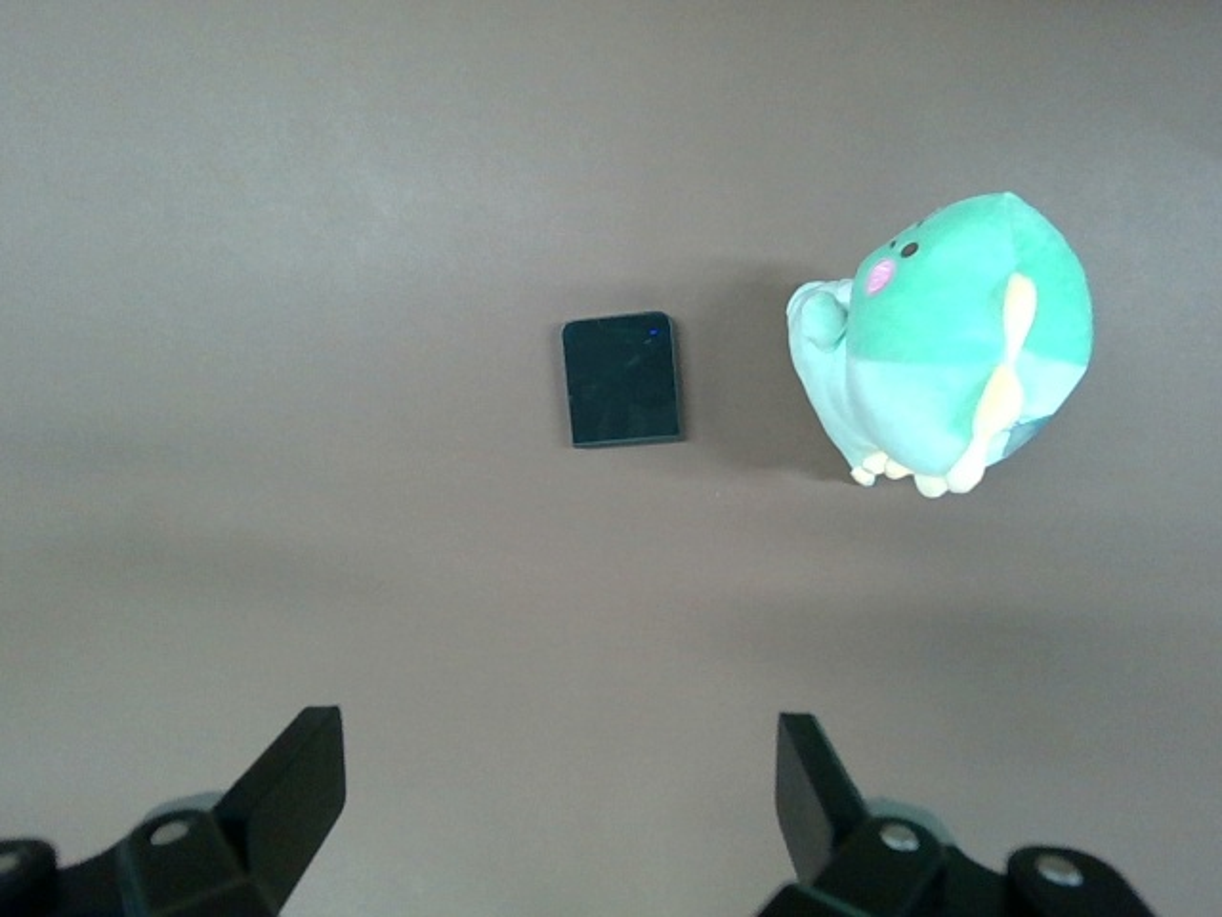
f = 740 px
Please say whether the black phone located at (621, 363) is narrow enough for gripper fingers that open to 40 mm.
A) Yes
B) No
B
Getting the plush located at (936, 362) to the black phone located at (621, 363) means moving it which way on screen, right or left?
A) left
B) right
A
versus the plush located at (936, 362), is the black phone located at (621, 363) farther or closer in camera depth?
A) closer
B) farther
B
